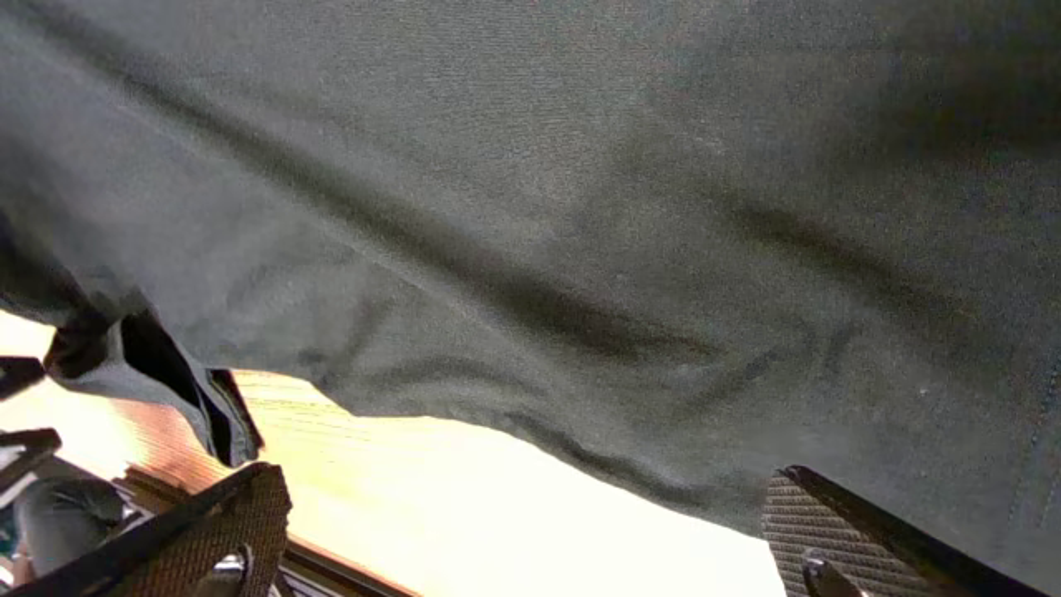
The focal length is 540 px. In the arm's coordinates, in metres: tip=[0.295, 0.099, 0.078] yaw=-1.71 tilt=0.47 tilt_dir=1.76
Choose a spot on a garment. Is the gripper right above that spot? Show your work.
Garment: at (647, 232)
Going straight down, the gripper lands at: (653, 270)
Error right in the picture ~ -0.004 m
Error up in the picture ~ 0.012 m
Picture right, in the arm's axes = (cos(yaw), sin(yaw)) = (cos(-1.71), sin(-1.71)) = (-0.139, -0.990)
Picture up, in the arm's axes = (-sin(yaw), cos(yaw)) = (0.990, -0.139)
Move = error right * picture right + error up * picture up = -0.004 * (-0.139, -0.990) + 0.012 * (0.990, -0.139) = (0.012, 0.002) m
Goal = tip + move = (0.295, 0.099) + (0.012, 0.002) = (0.307, 0.101) m
Length of the move = sqrt(0.012**2 + 0.002**2) = 0.012 m
Lined up (within 0.02 m)? 0.012 < 0.02, so yes
